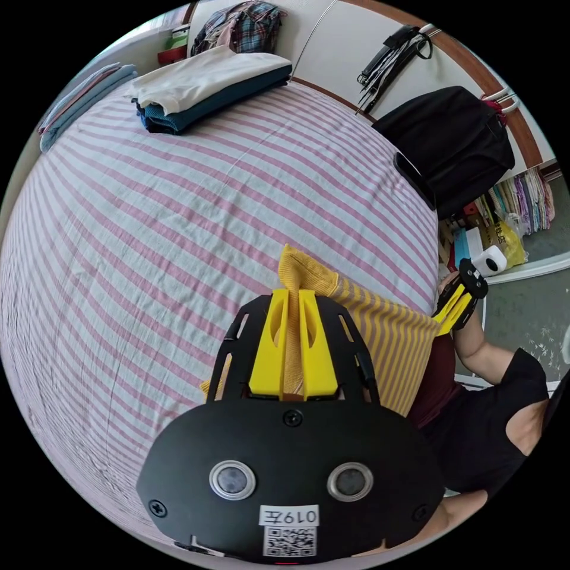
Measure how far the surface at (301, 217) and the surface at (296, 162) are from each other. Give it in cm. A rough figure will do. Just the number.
13

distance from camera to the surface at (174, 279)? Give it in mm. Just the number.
213

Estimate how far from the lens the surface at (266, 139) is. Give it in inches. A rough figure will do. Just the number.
11

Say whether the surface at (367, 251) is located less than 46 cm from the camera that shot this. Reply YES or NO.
YES

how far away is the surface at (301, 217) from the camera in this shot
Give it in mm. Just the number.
270

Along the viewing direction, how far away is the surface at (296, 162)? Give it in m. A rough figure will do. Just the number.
0.28

